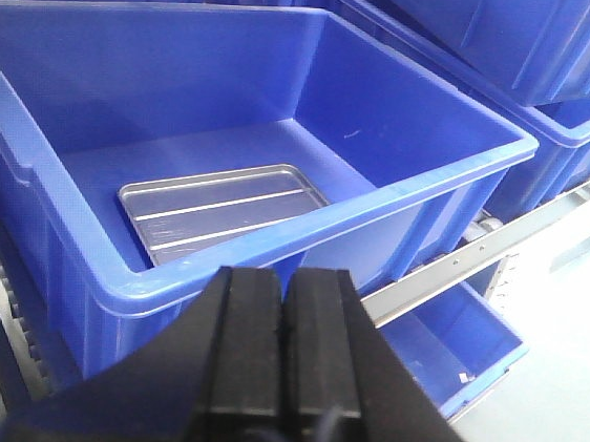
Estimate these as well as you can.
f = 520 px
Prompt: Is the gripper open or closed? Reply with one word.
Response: Closed

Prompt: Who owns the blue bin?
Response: Can't tell from the photo.

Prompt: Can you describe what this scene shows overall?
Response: A large open blue bin holds a flat silver rectangular piece on its floor, with more blue bins or parts around it. Dark gripper fingers reach in from the bottom of the view, and a metal rail runs beside the bin over a pale floor.

Prompt: Guess how far the spot at pixel x=163, y=391 is from the lens. Answer in inches.
Response: 2.8 inches

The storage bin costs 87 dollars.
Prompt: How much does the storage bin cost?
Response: The storage bin costs 87 dollars.

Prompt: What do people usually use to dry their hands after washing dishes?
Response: A kitchen towel

Prompt: From the camera, how far is the silver tray seen at x=215, y=212? Answer in inches.
Response: 22.2 inches

Prompt: Pick the nearer of the blue box seen at x=369, y=202 and the spot at pixel x=143, y=103.
Response: the blue box seen at x=369, y=202

